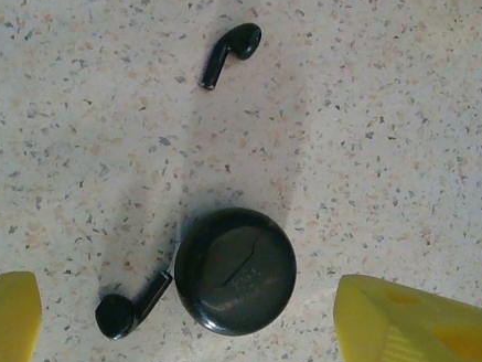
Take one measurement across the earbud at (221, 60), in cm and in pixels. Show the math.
Actual size ≈ 3.2 cm
Edge pixels: (200, 82), (257, 25)
Apparent size = √((257 - 200)² + (82 - 25)²) = 81 px
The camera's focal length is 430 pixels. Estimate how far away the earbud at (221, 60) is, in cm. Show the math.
Distance = focal length × actual size / apparent size = 430 × 3.2 / 81 = 17.0 cm
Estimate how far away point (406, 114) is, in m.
0.205
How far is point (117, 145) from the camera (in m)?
0.172
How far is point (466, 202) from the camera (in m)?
0.212
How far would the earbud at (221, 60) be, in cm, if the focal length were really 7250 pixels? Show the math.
Distance = focal length × actual size / apparent size = 7250 × 3.2 / 81 = 286.4 cm
